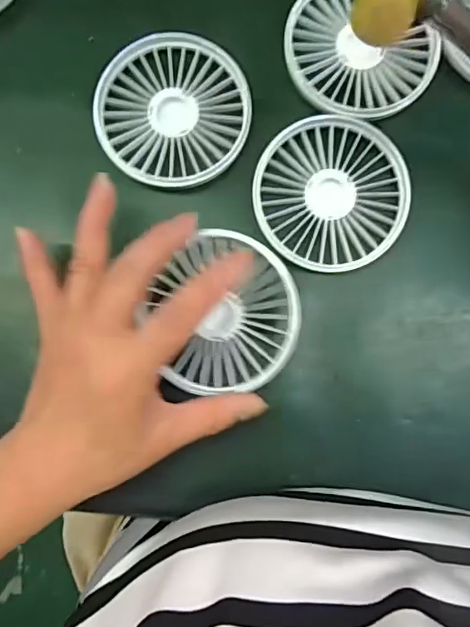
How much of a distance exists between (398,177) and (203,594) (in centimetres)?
24.2

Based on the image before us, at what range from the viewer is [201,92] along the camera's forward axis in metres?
0.309

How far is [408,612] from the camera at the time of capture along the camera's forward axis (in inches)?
7.42

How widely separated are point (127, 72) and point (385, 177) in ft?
0.545

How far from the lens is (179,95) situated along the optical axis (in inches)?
12.11

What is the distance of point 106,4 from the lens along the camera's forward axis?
1.082ft

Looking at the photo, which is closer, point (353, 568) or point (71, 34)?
point (353, 568)

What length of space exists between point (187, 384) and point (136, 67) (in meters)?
0.190

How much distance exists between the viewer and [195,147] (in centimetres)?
30.6

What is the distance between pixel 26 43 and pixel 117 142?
0.302 feet

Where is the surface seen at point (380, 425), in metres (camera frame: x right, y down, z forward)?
(0.085, 0.065, 0.301)

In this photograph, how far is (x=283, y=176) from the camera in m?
0.310

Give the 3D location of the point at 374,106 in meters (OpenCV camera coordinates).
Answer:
(0.082, -0.121, 0.308)

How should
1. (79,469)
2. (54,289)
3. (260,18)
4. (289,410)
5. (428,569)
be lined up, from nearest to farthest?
1. (428,569)
2. (79,469)
3. (54,289)
4. (289,410)
5. (260,18)

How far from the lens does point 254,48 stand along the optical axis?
33.1cm

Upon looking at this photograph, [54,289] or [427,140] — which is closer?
[54,289]

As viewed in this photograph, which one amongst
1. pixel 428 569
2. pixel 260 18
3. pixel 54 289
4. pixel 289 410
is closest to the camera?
pixel 428 569

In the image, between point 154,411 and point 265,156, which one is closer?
point 154,411

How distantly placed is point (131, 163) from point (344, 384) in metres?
0.178

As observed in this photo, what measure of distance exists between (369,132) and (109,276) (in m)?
0.173

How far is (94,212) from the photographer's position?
0.265 metres

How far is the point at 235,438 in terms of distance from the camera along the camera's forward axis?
0.959 feet

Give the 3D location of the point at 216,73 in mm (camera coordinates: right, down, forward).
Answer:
(-11, -142, 312)
